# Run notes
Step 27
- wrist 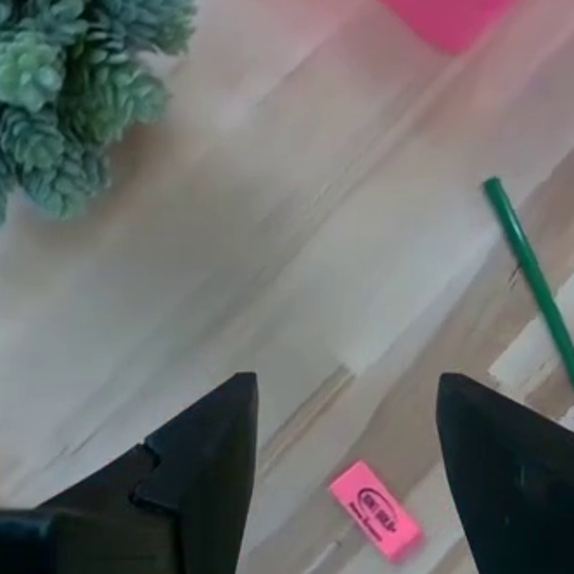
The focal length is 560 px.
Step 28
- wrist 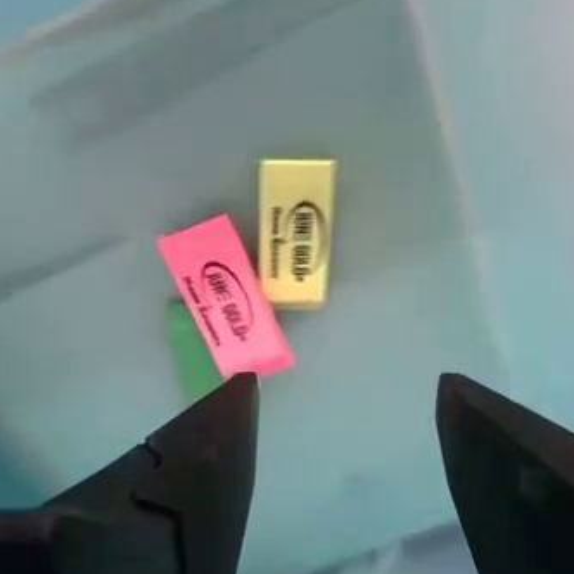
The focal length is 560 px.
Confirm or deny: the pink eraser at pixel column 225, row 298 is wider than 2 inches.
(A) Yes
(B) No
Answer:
B
